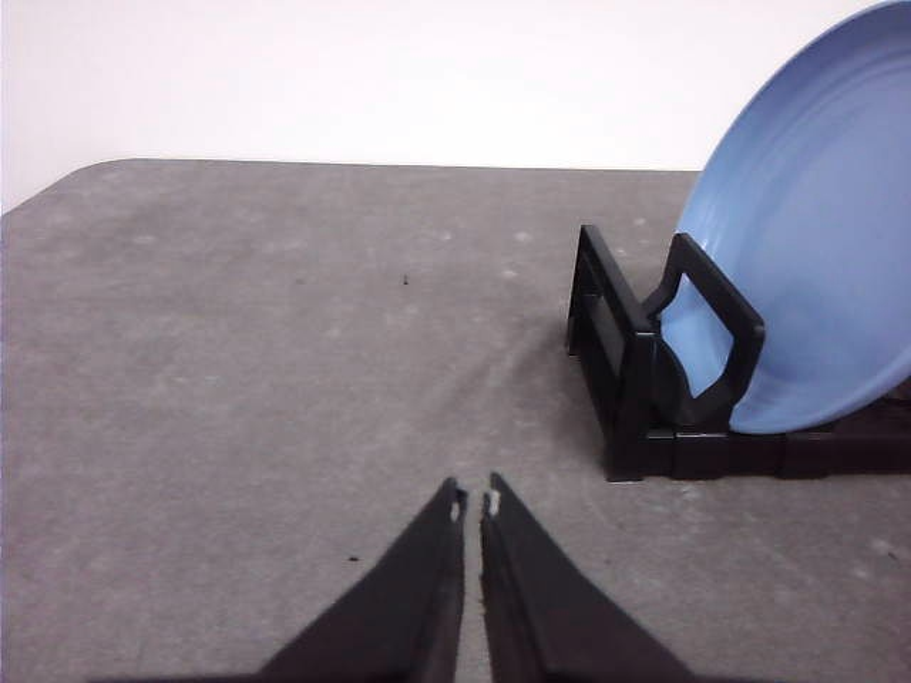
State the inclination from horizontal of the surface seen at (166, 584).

0°

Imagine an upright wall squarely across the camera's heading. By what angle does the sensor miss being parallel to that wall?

32°

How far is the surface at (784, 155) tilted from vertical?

8°

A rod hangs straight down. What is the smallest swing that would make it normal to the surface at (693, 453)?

77°

